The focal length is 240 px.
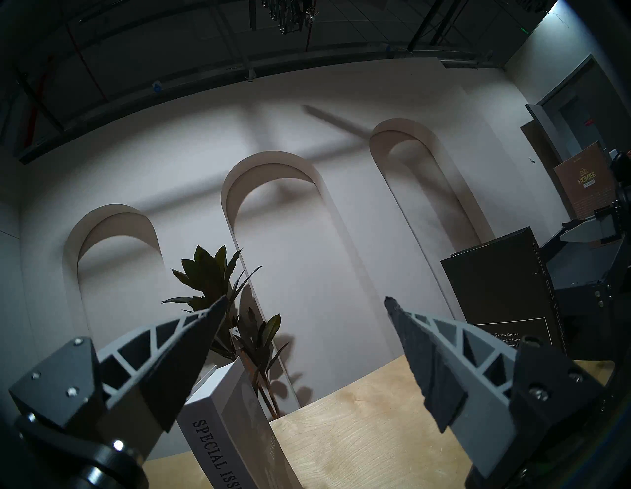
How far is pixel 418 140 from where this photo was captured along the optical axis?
234.9 cm

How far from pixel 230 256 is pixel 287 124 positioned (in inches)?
46.79

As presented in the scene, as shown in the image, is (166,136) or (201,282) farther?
(166,136)

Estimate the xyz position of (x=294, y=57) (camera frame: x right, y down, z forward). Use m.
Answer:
(-0.145, -1.813, 2.144)

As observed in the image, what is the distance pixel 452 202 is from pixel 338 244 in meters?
1.25

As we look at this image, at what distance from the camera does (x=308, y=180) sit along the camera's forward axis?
6.758 ft

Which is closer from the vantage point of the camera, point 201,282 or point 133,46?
point 201,282

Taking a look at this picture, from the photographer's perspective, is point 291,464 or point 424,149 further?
point 424,149

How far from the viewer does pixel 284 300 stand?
1781 mm

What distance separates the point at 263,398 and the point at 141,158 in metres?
1.93

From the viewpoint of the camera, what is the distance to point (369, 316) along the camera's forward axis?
1819mm

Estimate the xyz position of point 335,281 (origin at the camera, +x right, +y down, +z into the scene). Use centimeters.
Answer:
(20.7, 30.1, 186.4)

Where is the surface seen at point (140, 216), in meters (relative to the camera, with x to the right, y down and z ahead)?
(-1.336, -0.210, 1.775)

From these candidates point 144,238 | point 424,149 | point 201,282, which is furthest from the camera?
point 424,149

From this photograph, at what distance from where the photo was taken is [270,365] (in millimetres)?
1431

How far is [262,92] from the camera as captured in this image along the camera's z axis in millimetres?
2013

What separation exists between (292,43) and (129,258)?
4058mm

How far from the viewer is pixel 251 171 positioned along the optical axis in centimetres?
201.3

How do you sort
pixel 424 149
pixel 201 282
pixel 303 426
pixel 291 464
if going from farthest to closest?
pixel 424 149 > pixel 201 282 > pixel 303 426 > pixel 291 464

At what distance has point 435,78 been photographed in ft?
7.90

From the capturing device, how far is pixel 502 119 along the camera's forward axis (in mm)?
2727

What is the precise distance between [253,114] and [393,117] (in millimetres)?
1288

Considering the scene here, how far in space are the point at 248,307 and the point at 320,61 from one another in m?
2.42
